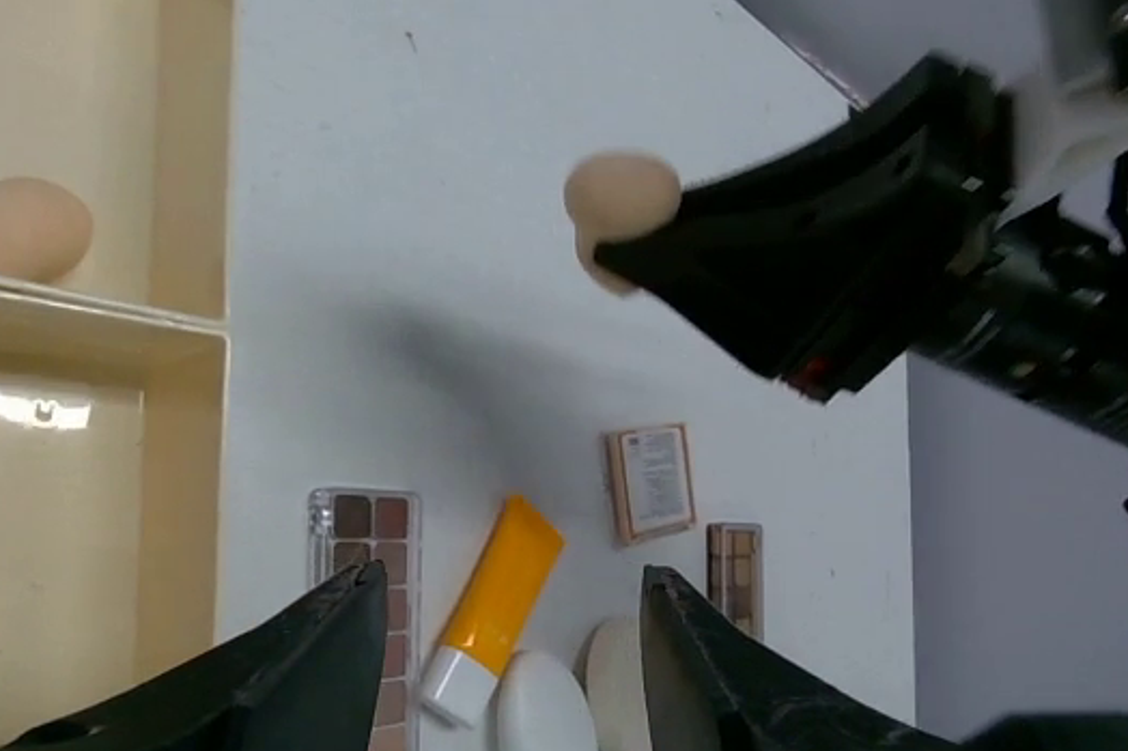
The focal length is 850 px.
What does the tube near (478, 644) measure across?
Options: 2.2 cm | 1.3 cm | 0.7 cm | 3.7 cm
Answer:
3.7 cm
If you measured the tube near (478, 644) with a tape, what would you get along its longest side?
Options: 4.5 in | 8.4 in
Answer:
4.5 in
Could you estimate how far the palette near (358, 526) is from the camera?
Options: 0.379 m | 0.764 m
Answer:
0.379 m
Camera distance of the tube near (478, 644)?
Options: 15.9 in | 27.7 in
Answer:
15.9 in
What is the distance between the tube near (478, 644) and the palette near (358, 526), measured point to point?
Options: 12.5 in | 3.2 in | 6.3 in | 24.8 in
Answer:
3.2 in
